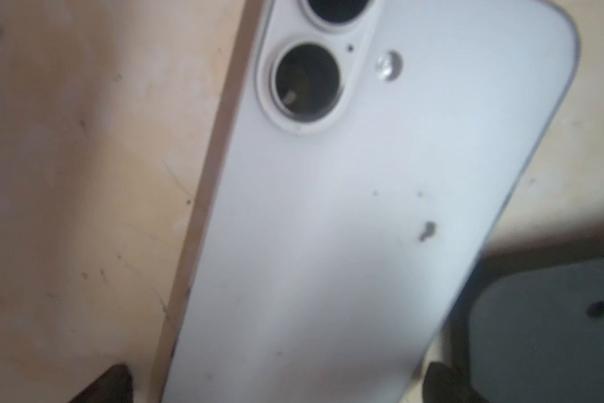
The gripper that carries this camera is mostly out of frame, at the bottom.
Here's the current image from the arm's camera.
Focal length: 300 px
Looking down the gripper's axis, how far ahead of the tips is the phone at x=406, y=74?
(A) 117 mm
(B) 26 mm
(C) 13 mm
(D) 56 mm
C
How should the TCP move vertically in its camera image, up or down, to point straight at the phone at x=406, y=74?
(A) down
(B) up
B
How much left-right adjustment before the fingers are lined up with the phone at x=406, y=74?
(A) left by 30 mm
(B) right by 30 mm
B
